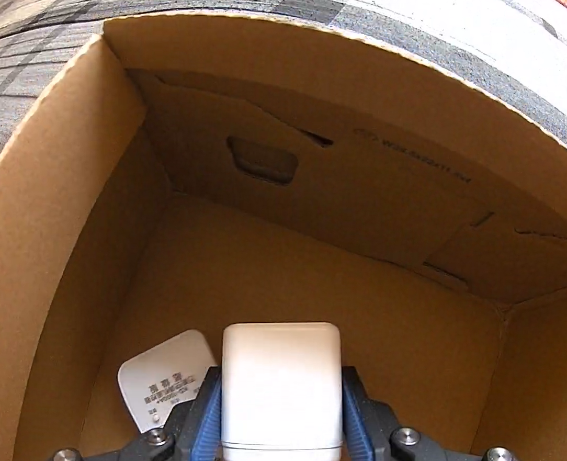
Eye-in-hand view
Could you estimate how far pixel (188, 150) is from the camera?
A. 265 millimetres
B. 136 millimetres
B. 136 millimetres
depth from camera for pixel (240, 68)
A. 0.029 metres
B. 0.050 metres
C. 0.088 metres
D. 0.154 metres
C. 0.088 metres
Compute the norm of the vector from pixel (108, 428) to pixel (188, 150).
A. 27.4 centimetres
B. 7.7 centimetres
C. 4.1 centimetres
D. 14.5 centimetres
D. 14.5 centimetres
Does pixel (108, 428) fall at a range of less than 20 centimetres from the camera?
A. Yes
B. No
A. Yes
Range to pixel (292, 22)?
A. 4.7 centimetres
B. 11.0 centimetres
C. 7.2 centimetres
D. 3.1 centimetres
C. 7.2 centimetres
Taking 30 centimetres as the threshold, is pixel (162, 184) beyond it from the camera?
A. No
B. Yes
A. No
